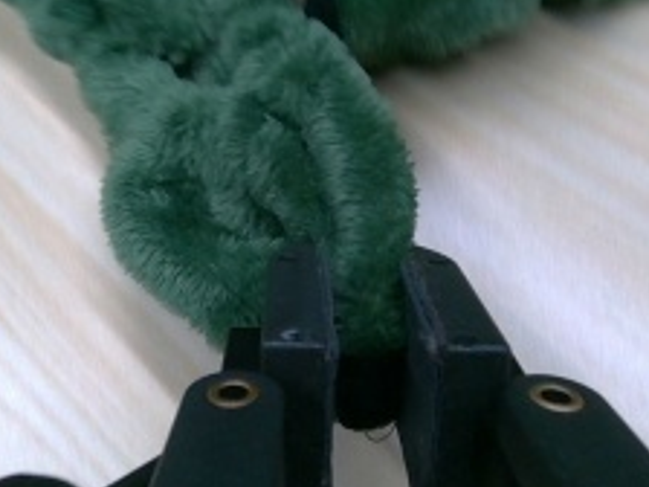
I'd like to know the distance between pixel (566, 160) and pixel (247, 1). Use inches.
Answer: 3.1
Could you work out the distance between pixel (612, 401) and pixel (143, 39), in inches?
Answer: 4.5
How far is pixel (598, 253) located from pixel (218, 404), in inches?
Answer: 4.0
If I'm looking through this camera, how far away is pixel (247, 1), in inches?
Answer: 4.5
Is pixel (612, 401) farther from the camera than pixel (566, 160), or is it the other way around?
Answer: pixel (566, 160)
